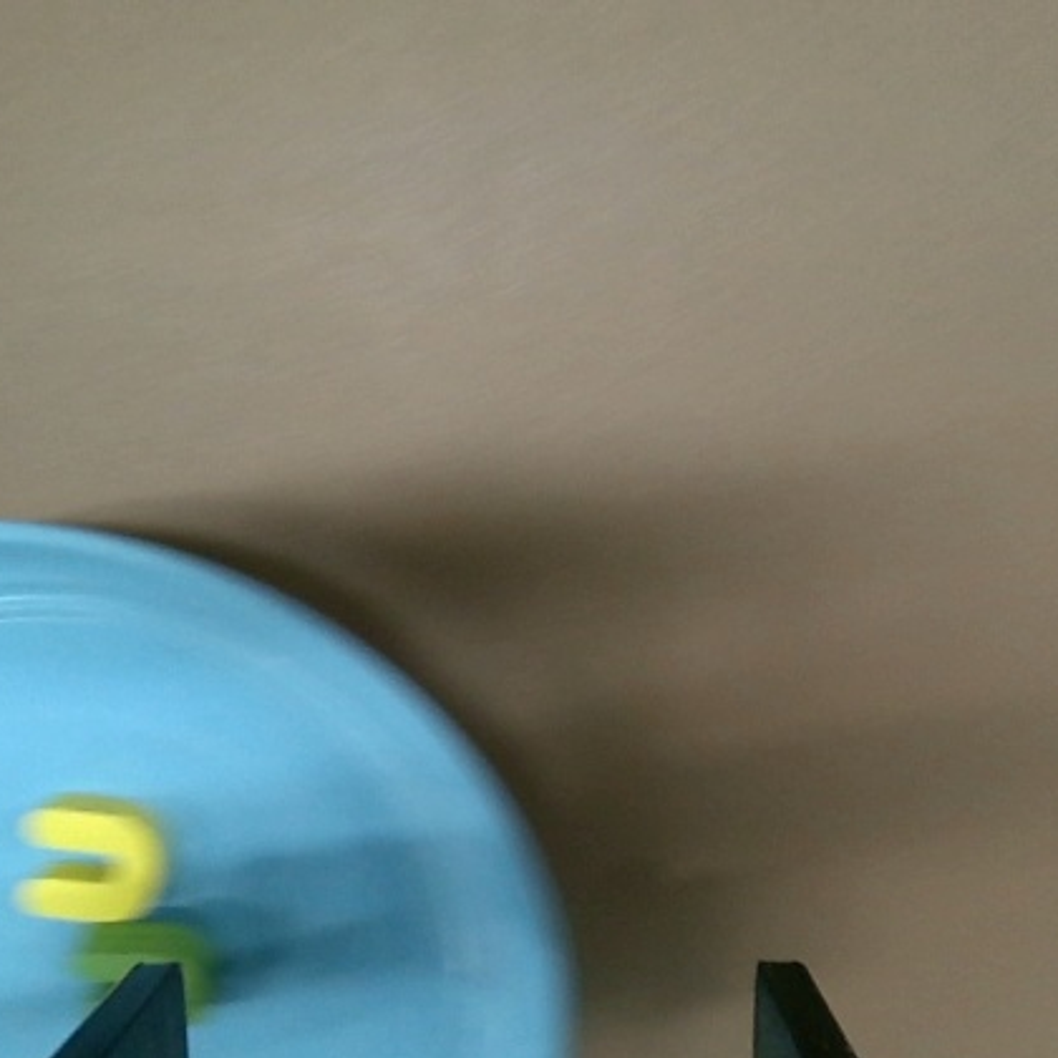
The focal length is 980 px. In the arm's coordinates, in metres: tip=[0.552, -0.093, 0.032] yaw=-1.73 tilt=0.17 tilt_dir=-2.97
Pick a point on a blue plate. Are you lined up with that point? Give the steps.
Blue plate: pixel (477, 860)
Going straight down, the gripper lands at: (473, 903)
Gap right in the picture ≈ 0.002 m
Gap up in the picture ≈ 0.009 m
Picture right, in the arm's axes = (cos(yaw), sin(yaw)) = (cos(-1.73), sin(-1.73)) = (-0.159, -0.987)
Picture up, in the arm's axes = (-sin(yaw), cos(yaw)) = (0.987, -0.159)
Move = gap right * picture right + gap up * picture up = 0.002 * (-0.159, -0.987) + 0.009 * (0.987, -0.159) = (0.009, -0.003) m
New position = tip + move = (0.552, -0.093) + (0.009, -0.003) = (0.561, -0.096) m
Length of the move = sqrt(0.009^2 + (-0.003)^2) = 0.009 m
Lined up (within 0.02 m)? 0.009 < 0.02, so yes
